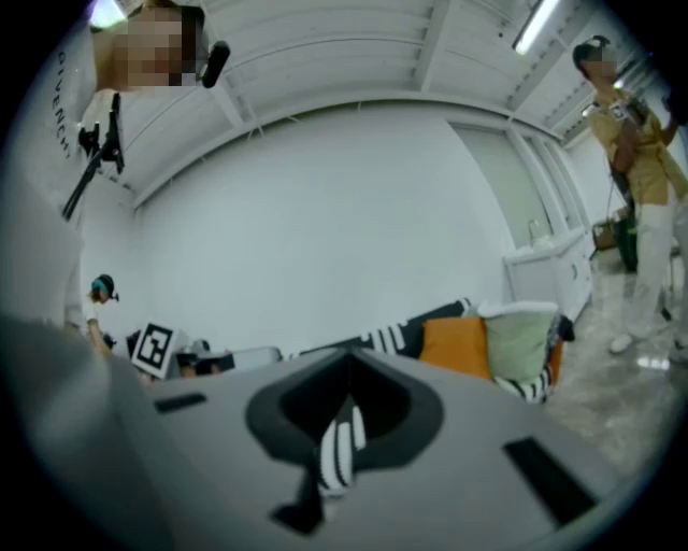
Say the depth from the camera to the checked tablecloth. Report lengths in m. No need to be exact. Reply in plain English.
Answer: I don't see any checked tablecloth in this image.
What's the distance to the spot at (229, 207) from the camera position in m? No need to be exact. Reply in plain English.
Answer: In camera coordinates, the spot at (229, 207) has a depth of 1.16m.
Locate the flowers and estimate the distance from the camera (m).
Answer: I can't find the flowers in this picture.
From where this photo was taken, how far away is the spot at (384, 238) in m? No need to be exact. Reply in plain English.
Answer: The distance from the camera to the spot at (384, 238) comes out to 1.07m.
